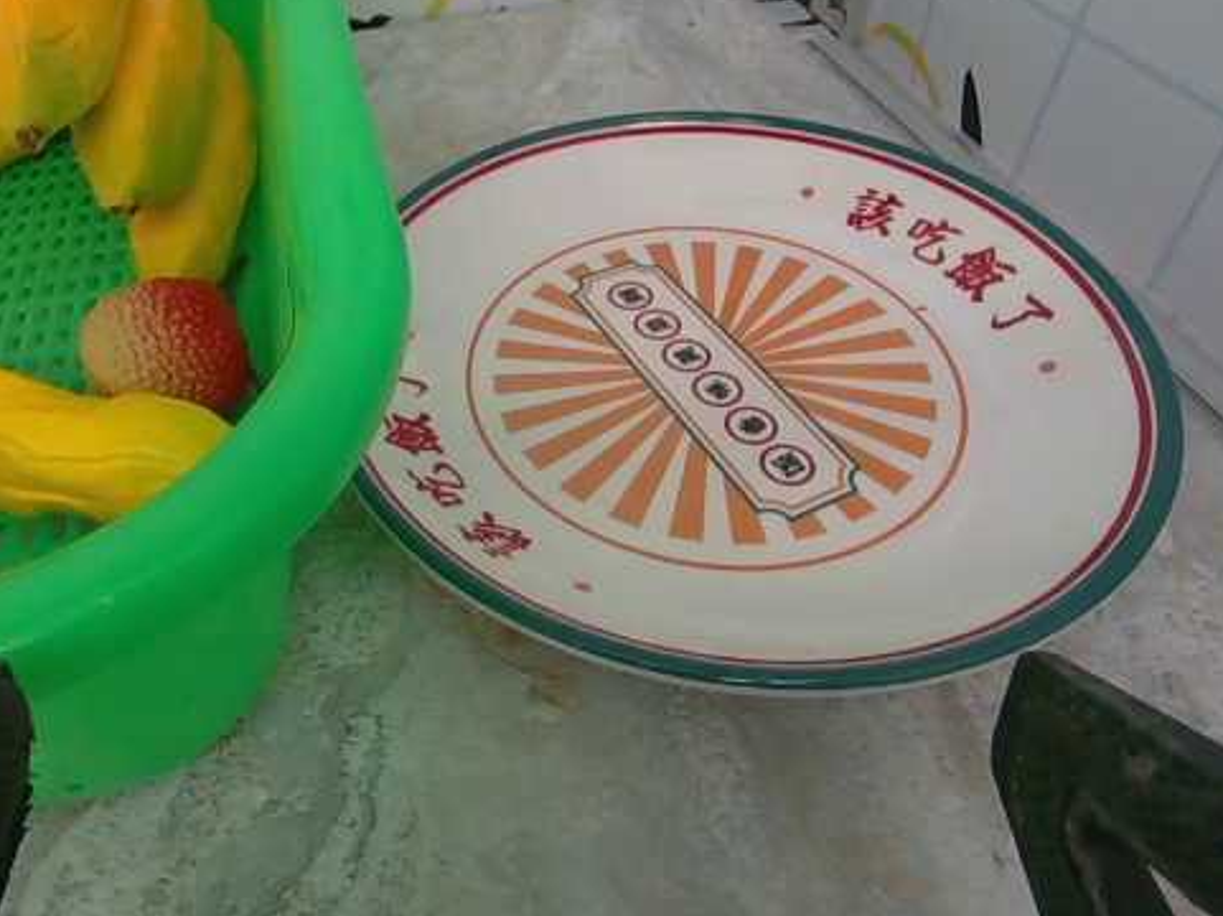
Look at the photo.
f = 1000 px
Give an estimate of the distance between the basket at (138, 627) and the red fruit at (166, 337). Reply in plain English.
Approximately 5 in.
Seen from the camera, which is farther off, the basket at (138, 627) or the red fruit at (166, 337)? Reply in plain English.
The red fruit, it's more distant.
